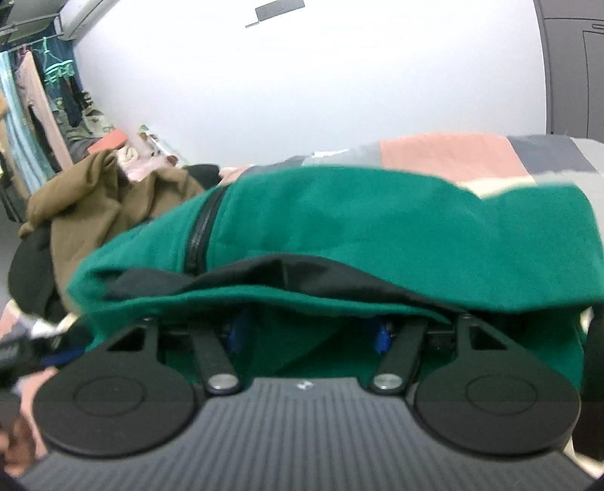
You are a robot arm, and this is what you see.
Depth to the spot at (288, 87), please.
The estimated depth of the spot at (288, 87) from the camera is 1.31 m.

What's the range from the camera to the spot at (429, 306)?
Looking through the camera, the spot at (429, 306) is about 0.09 m away.

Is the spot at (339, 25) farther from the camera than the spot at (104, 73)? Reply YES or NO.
NO.

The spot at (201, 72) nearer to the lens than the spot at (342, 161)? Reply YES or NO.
NO.

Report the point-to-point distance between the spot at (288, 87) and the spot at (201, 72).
As the crow flies, the spot at (288, 87) to the spot at (201, 72) is 0.52 m.

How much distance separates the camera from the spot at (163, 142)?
From the viewpoint of this photo, the spot at (163, 142) is 1.63 m away.

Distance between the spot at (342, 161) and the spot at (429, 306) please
The estimated distance from the spot at (429, 306) to the spot at (342, 161) is 0.44 m.

